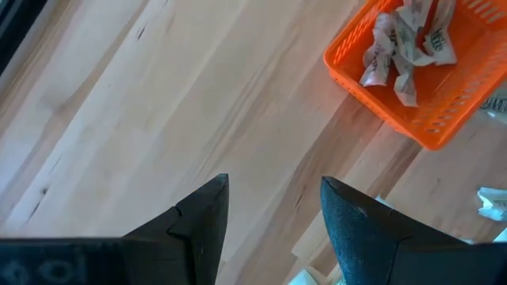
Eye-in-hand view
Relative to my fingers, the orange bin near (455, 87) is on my right.
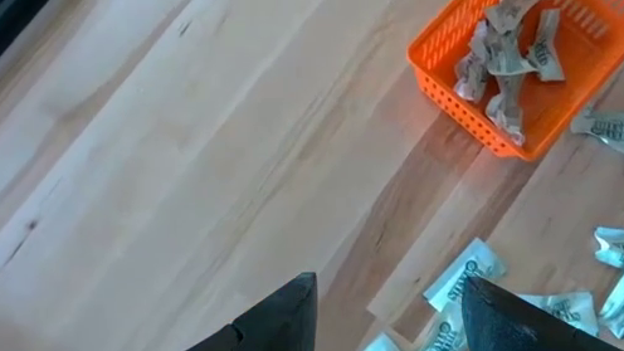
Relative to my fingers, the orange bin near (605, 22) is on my right.
